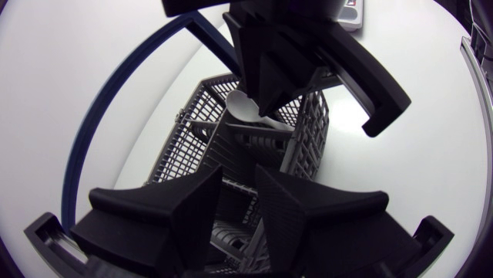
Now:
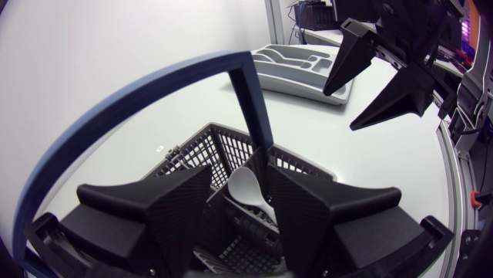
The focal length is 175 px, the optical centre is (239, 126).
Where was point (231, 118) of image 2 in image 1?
hidden
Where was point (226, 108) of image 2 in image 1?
hidden
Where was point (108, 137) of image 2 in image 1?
[144, 126]
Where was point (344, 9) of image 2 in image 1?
out of view
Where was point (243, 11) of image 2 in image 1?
out of view
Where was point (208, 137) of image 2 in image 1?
moved
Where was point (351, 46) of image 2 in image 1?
moved
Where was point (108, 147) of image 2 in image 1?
[146, 134]
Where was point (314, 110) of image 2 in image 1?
hidden
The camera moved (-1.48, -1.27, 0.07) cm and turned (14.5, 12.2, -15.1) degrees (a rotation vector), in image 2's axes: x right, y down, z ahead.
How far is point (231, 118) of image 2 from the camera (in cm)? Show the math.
Match in image 1: hidden, so can't triangulate
Estimated depth ≈ 40.7 cm
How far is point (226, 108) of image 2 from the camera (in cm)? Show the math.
Match in image 1: hidden, so can't triangulate
Estimated depth ≈ 44.3 cm
